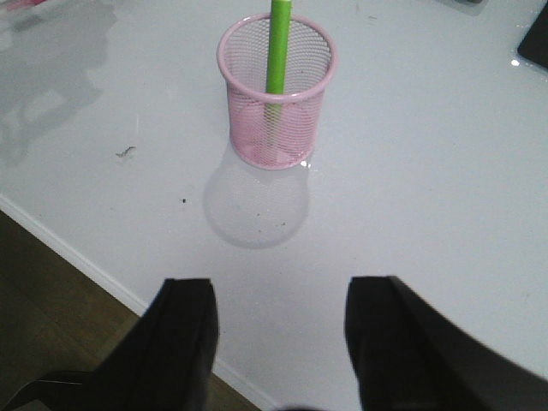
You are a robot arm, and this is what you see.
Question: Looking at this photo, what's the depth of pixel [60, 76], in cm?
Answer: 42.4 cm.

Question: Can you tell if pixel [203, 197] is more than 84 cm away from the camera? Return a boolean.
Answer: False

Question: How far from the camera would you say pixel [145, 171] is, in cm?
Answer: 37.6 cm.

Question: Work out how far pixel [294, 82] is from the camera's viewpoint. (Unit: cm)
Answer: 36.9 cm.

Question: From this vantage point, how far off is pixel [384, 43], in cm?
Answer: 46.3 cm.

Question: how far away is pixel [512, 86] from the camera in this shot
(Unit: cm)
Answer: 44.0 cm.

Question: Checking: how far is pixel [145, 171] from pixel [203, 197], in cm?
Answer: 5.9 cm.

